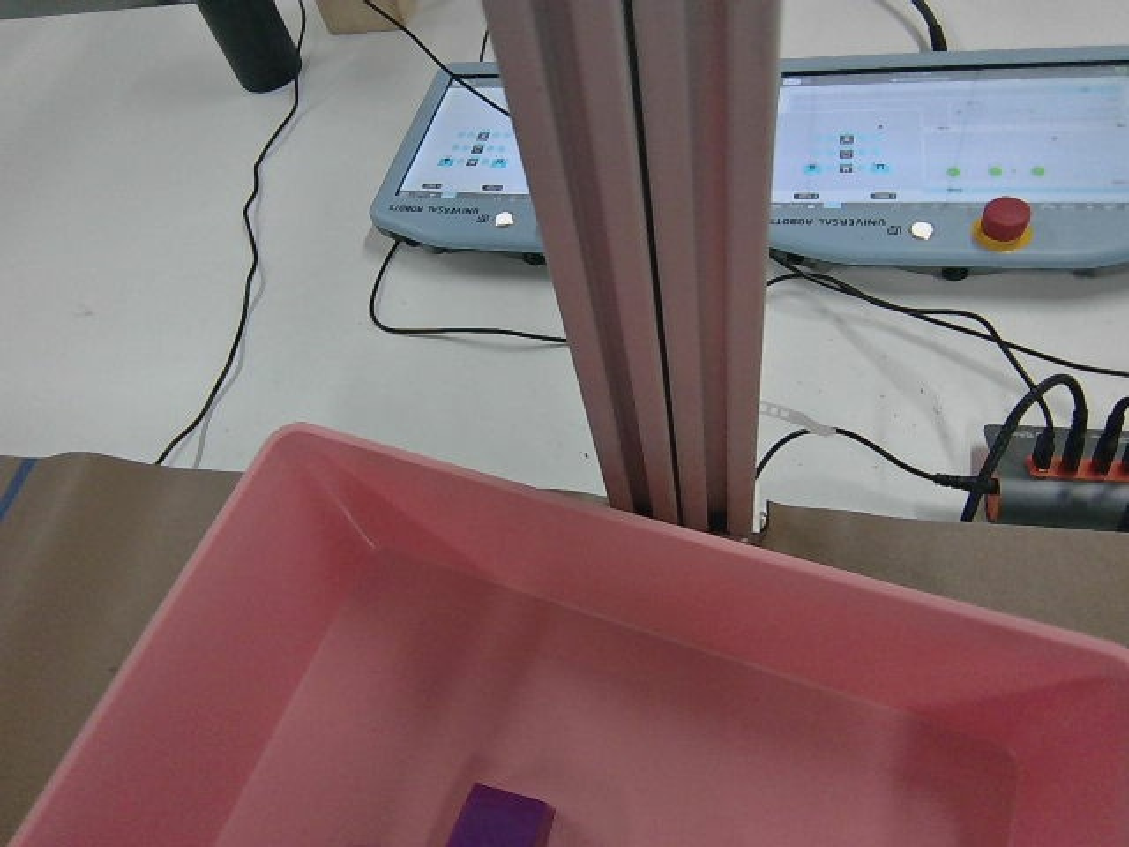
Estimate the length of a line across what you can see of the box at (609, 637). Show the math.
Physical size ≈ 31.4 cm
Opposite edges: (143, 637), (1082, 637)
Size in pixels = 1082 - 143 = 939 px
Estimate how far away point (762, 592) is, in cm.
29.2
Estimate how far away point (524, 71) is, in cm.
18.1
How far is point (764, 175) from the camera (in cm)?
19.4
